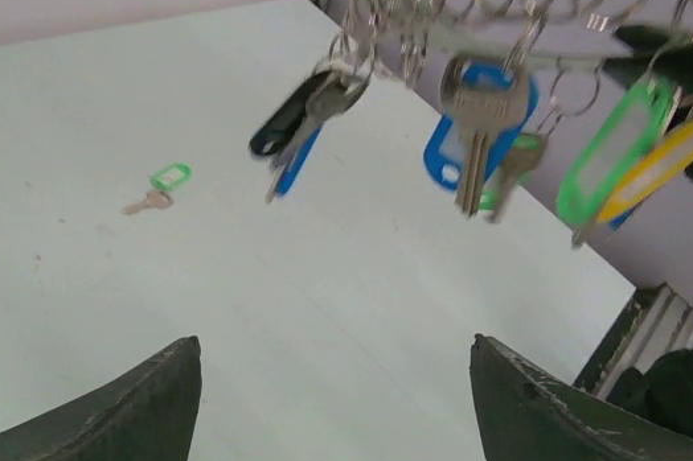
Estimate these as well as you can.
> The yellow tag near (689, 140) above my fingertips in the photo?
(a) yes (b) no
(a)
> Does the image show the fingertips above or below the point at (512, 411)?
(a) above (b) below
(a)
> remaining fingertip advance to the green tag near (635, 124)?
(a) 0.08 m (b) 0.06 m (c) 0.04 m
(a)
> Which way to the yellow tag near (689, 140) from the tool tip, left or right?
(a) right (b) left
(a)
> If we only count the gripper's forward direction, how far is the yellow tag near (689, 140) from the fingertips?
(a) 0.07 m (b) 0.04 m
(a)
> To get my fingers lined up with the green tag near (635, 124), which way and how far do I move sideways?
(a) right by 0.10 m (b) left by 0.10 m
(a)
